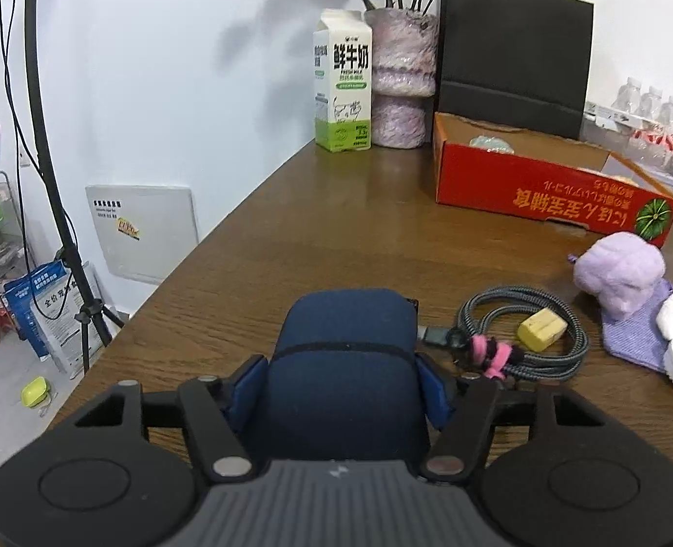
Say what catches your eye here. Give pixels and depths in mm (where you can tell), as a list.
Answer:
- milk carton [343,83]: 497 mm
- cable [577,343]
- blue case [344,361]: 131 mm

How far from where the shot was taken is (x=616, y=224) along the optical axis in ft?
1.10

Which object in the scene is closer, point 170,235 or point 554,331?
point 554,331

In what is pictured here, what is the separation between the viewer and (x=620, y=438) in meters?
0.06

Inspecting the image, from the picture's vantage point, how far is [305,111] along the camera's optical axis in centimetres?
69.2

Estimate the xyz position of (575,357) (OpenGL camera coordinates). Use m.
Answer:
(0.140, -0.050, -0.176)

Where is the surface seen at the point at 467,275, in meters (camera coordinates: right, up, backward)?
(0.104, -0.001, -0.275)

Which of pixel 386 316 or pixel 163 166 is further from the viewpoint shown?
pixel 163 166

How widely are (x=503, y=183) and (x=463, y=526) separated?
1.218 feet

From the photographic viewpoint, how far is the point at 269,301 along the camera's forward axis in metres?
0.25

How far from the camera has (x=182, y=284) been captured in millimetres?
259

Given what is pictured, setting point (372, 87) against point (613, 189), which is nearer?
point (613, 189)

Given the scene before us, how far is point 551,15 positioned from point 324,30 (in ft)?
1.21

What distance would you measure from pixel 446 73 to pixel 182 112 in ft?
1.94

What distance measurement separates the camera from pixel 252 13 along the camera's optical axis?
590mm

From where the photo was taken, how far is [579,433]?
0.06 meters

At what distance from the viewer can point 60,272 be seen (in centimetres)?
103.6

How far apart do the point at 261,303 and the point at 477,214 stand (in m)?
0.25
